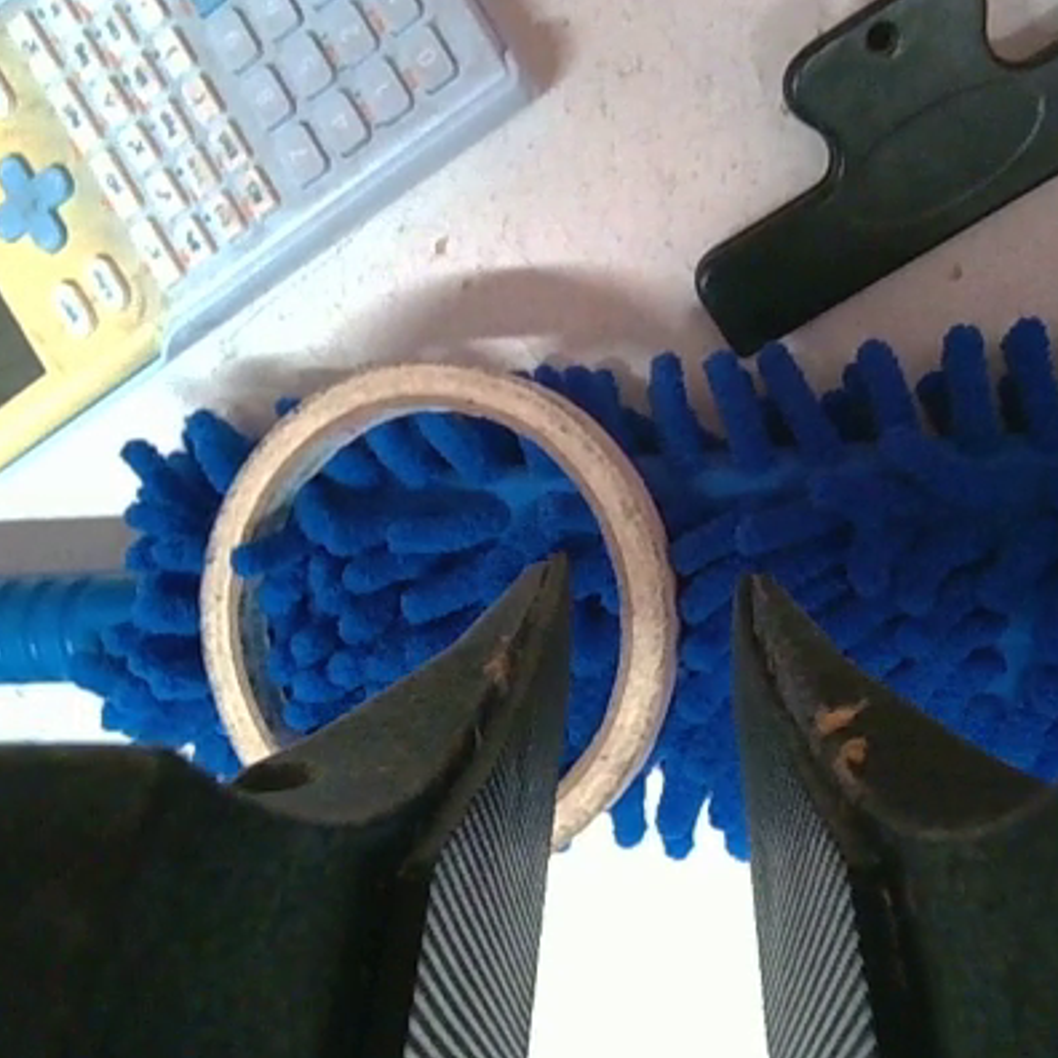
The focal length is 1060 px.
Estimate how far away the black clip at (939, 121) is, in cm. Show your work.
Real span: about 4.3 cm
Opposite edges: (870, 2), (993, 212)
Apparent span = sqrt((993 - 870)^2 + (212 - 2)^2) = 243 px
Depth = focal length * real span / apparent span = 1060 * 4.3 / 243 = 18.8 cm
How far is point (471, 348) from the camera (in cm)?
22.1
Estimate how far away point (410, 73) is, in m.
0.200
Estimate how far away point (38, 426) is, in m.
0.230
